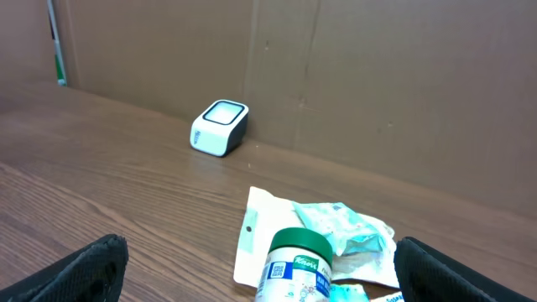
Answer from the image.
Give me the in-plane correction for aiming the gripper at the jar. Measure in inches. Roughly is fine. Just the number. Use signs: + is left and down.
Answer: [-1, 5]
What's the camera's distance to the green lid in inches? Roughly is fine. Just the number.
Answer: 10
Measure the sideways offset of the green lid from the jaws. Measure in inches. Roughly is fine. Just the number. Count left as positive.
Answer: -1
In the approach direction, what's the distance between the fingertips and the jar in inches? Roughly is fine. Just the number.
Answer: 4
